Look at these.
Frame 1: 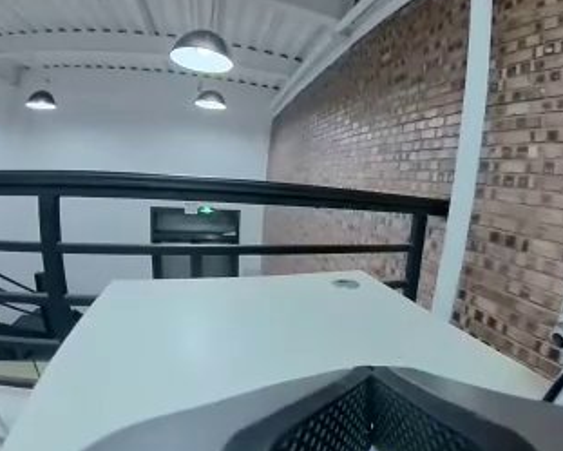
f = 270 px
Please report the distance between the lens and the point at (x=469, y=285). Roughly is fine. Around 1.0 m
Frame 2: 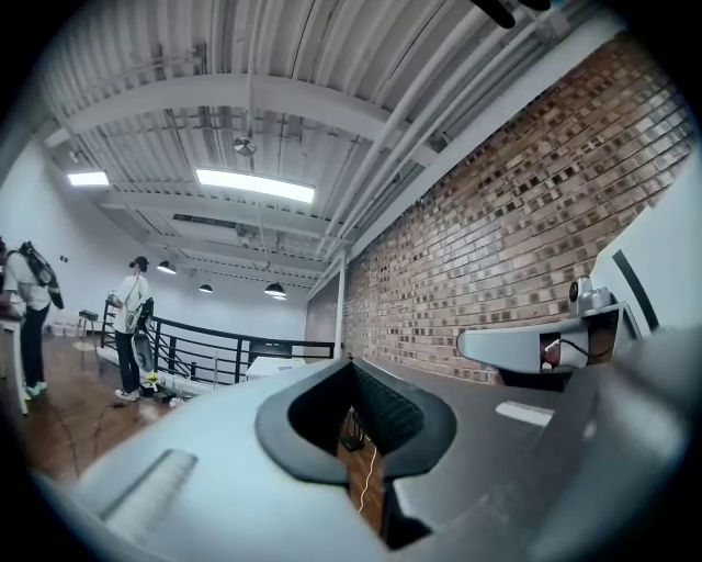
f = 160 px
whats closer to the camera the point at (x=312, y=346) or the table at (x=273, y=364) The table at (x=273, y=364)
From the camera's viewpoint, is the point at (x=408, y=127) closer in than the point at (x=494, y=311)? No
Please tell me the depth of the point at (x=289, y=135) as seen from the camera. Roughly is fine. Around 1.4 m
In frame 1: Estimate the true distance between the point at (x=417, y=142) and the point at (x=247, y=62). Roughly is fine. Around 3.8 m
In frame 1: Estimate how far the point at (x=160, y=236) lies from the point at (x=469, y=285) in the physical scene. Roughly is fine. Around 6.4 m
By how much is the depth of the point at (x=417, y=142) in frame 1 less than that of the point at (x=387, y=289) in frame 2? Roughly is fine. 0.3 m
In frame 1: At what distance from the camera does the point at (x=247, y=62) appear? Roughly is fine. Around 4.2 m
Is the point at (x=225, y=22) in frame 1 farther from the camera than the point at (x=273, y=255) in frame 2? No
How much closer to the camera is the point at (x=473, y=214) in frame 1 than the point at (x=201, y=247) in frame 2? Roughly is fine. 2.4 m
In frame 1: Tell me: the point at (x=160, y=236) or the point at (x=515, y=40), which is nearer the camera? The point at (x=515, y=40)
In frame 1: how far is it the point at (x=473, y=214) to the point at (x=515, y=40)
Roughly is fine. Around 0.8 m
